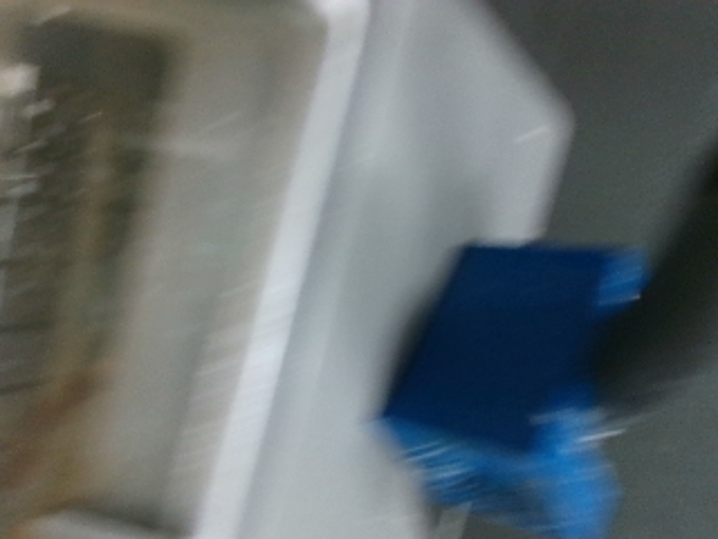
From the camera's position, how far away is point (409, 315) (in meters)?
0.157

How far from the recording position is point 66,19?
10.1cm

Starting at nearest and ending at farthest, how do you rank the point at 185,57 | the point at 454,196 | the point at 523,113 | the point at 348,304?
the point at 185,57 → the point at 348,304 → the point at 454,196 → the point at 523,113

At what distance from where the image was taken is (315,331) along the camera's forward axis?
0.117 metres

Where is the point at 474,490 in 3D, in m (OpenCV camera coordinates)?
(0.024, 0.052, 0.160)

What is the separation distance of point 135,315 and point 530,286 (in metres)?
0.085

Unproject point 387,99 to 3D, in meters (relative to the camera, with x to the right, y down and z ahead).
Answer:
(0.003, -0.028, 0.115)

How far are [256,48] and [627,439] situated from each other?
0.362 m

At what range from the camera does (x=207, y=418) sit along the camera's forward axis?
107 mm

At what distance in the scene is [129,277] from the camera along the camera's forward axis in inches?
4.16

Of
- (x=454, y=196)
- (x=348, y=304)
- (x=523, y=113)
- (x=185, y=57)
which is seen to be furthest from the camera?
(x=523, y=113)

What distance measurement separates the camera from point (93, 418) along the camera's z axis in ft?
0.359

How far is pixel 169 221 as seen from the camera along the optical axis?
4.07 inches

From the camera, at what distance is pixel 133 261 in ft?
0.345

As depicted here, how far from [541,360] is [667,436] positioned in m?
0.289

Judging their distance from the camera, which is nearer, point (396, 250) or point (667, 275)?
point (667, 275)

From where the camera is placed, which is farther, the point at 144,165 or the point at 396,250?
the point at 396,250

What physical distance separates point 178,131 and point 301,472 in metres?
0.067

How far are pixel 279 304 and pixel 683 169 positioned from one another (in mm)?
342

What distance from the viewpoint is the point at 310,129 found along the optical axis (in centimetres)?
10.1

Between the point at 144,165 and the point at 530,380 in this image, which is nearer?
the point at 144,165

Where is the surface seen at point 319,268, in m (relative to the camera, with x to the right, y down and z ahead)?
(-0.008, 0.000, 0.112)
